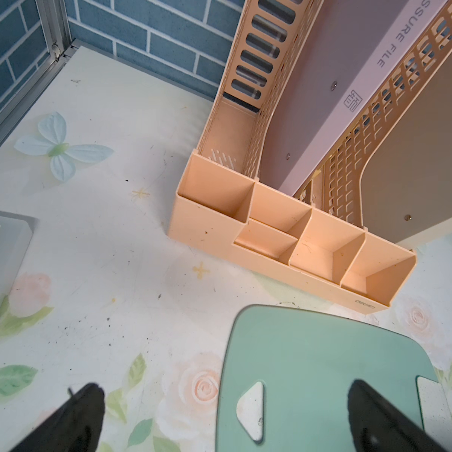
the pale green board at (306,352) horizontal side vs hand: Right.
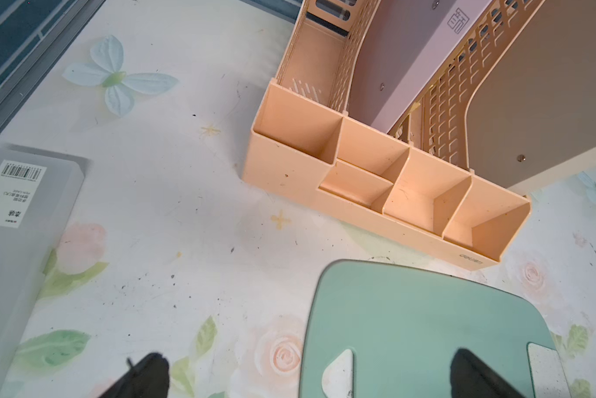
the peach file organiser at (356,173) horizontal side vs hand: Right.
